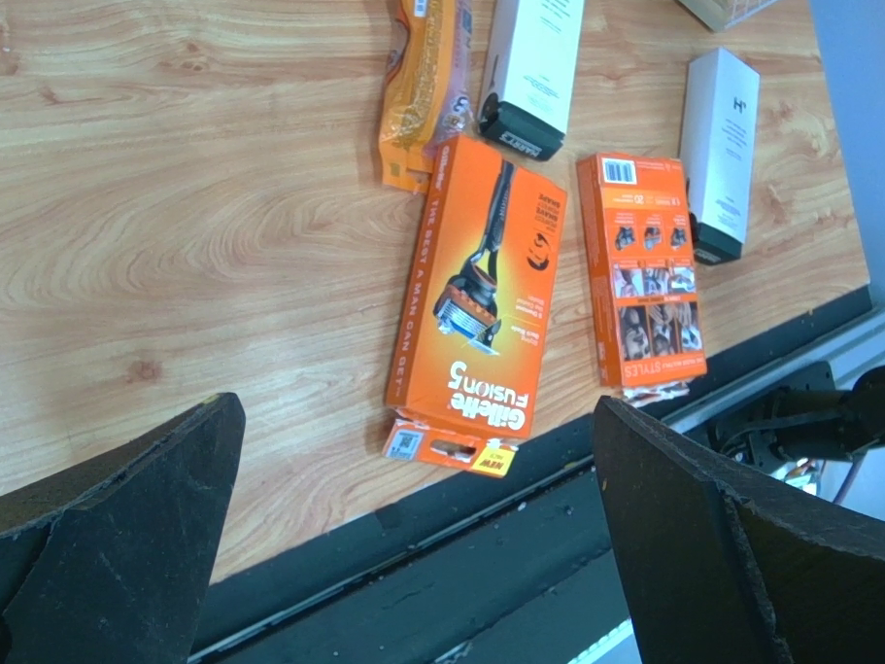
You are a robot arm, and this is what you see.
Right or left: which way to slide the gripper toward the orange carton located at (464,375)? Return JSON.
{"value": "right"}
